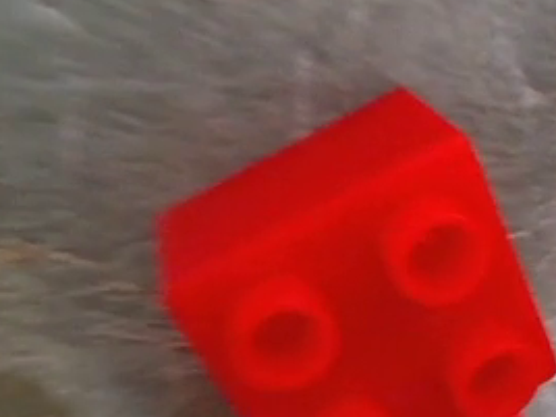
(1) For this image, determine the depth of the spot at pixel x=303, y=44.
Solution: Somewhere near 3.5 in.
(2) Could you estimate how far the spot at pixel x=5, y=308 is from the camera?
Solution: Around 3.7 in.
(3) camera to the spot at pixel x=496, y=102 distance pls
Solution: Its depth is about 3.7 in.
(4) How far are the square red brick at x=357, y=306 and the spot at pixel x=5, y=308 from each other?
Solution: roughly 1.6 in
(5) More than 1.9 in between the camera and the square red brick at x=357, y=306?
Solution: Yes.
(6) Does the spot at pixel x=28, y=341 lie beyond 2 in of the camera?
Solution: Yes.
